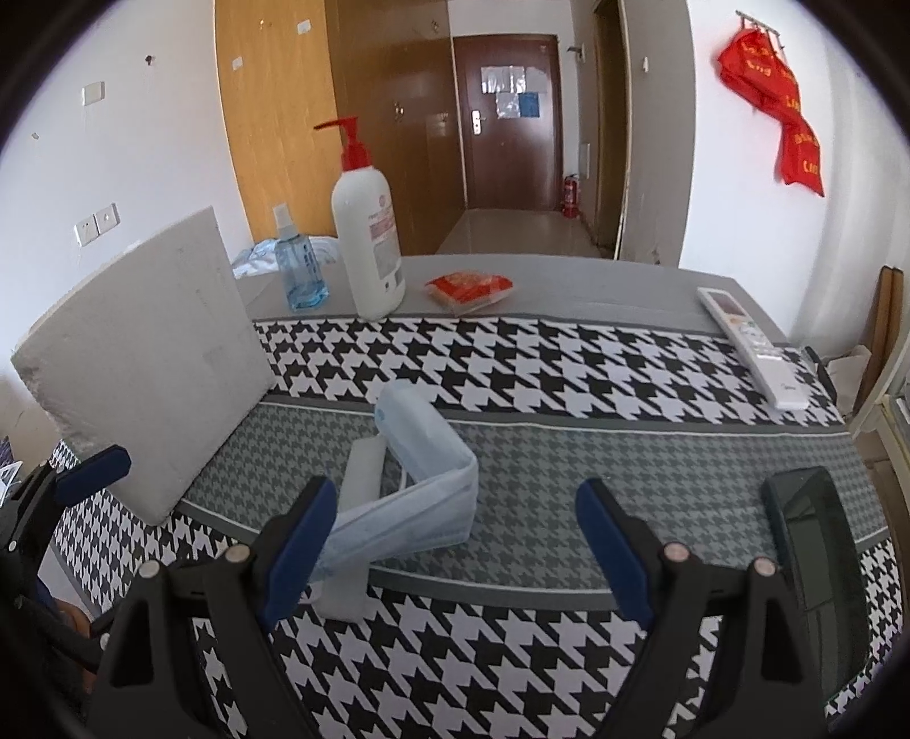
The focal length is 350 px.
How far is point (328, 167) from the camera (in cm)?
112.1
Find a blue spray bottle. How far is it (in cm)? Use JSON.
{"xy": [299, 268], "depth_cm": 34.3}
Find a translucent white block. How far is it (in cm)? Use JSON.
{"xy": [362, 472], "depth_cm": 18.7}
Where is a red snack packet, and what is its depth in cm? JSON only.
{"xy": [470, 287], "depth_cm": 31.6}
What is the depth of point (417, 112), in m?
1.726
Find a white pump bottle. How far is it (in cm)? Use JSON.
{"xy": [370, 250], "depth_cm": 28.8}
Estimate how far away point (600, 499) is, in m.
0.097
